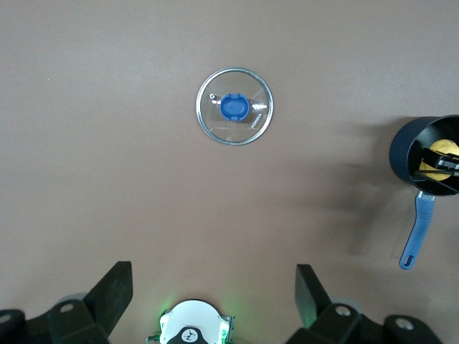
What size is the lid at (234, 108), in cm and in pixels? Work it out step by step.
True size ≈ 17.0 cm
Edge pixels: (234, 68), (234, 145)
Size in pixels = 145 − 68 = 77 px
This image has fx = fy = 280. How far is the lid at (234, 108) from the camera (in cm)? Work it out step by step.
Distance from the camera = focal length × true size ÷ size in pixels = 280 × 17.0 ÷ 77 = 61.8 cm
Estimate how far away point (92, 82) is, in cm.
62.7
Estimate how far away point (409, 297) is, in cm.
73.2
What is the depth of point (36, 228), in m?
0.713
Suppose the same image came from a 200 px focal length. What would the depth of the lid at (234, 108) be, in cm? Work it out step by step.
Distance from the camera = focal length × true size ÷ size in pixels = 200 × 17.0 ÷ 77 = 44.2 cm
